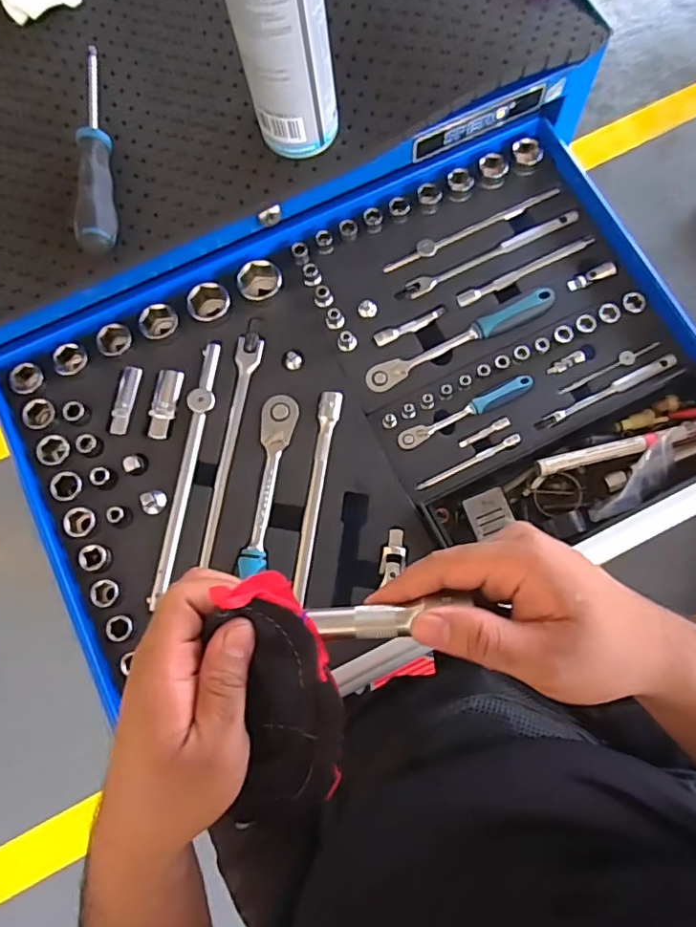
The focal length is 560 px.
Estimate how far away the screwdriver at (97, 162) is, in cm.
47.1
